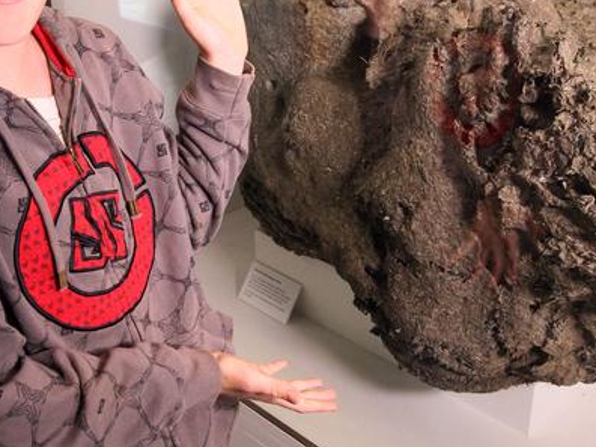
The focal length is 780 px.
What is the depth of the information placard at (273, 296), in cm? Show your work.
Opposite edges: (243, 278), (296, 304)
True size ≈ 12.3 cm
Size in pixels = √((296 − 243)² + (304 − 278)²) = 59 px
Depth = focal length × true size ÷ size in pixels = 780 × 12.3 ÷ 59 = 162.6 cm
